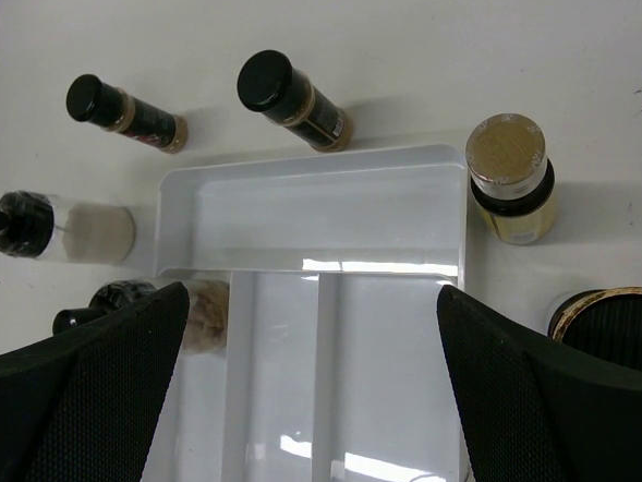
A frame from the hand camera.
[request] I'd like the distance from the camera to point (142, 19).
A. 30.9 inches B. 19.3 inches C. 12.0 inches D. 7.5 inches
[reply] B
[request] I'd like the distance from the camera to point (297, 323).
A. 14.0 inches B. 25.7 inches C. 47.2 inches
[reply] A
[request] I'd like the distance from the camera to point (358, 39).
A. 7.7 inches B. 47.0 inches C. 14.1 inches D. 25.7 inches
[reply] C
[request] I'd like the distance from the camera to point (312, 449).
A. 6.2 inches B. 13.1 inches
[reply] B
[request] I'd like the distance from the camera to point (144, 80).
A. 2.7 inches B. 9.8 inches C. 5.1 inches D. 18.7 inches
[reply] D
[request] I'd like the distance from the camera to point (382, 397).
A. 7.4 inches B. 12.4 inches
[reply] B
